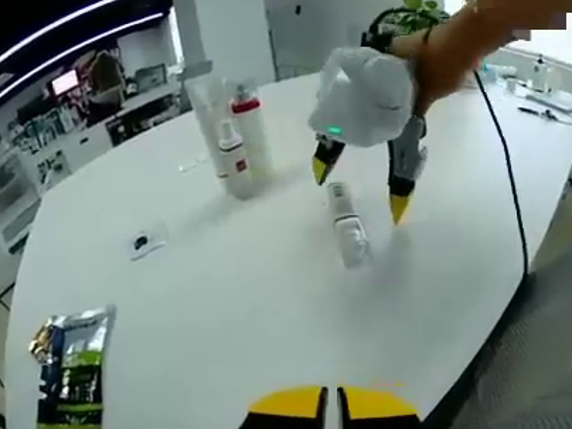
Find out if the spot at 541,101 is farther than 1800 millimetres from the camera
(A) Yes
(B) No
B
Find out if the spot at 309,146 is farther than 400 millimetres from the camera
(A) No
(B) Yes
B
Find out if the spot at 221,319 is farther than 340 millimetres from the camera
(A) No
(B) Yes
A
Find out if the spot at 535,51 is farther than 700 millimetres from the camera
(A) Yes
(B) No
A
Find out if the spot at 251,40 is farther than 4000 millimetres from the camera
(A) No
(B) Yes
A
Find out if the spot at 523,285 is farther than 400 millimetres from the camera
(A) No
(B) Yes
A
